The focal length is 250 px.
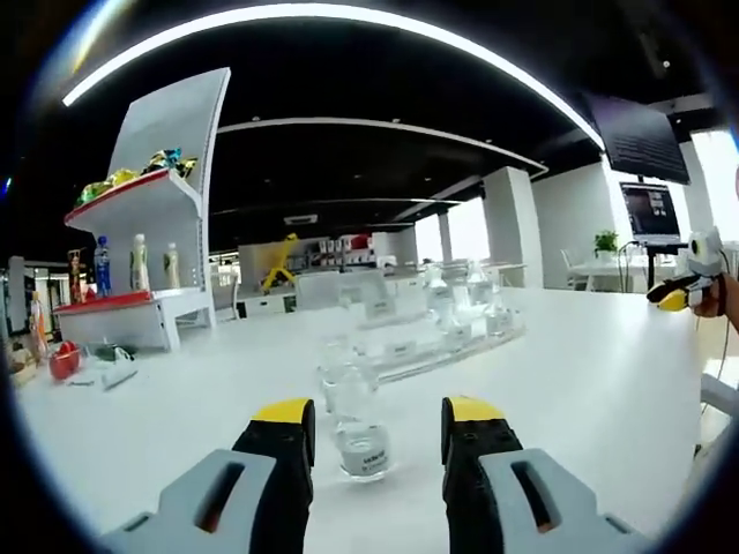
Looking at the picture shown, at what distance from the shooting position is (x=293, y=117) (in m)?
2.290

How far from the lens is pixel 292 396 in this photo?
11.54 inches

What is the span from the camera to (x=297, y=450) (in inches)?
2.44

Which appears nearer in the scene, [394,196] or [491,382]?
[491,382]

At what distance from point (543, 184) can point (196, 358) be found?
6.021m

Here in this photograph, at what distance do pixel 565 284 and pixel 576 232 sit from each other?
1.119m

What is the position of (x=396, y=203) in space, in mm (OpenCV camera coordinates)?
(445, -1788, 5449)

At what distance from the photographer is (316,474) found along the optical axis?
14.8cm

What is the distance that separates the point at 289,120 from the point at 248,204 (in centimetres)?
278.1

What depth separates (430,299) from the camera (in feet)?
1.374

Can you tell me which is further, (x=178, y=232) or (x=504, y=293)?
(x=504, y=293)

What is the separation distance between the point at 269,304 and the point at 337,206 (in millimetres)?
3605

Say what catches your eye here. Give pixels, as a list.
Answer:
- monitor (649, 214)
- white display shelf (151, 230)
- clear reagent bottle (361, 421)
- clear reagent rack (432, 338)
- white table (579, 381)

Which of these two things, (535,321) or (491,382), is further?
(535,321)

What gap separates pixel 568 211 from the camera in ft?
12.212

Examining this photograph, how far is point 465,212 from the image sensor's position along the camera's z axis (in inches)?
205.83

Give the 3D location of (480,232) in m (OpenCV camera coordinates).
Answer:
(2.230, -1.044, 4.864)

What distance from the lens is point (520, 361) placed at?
311mm
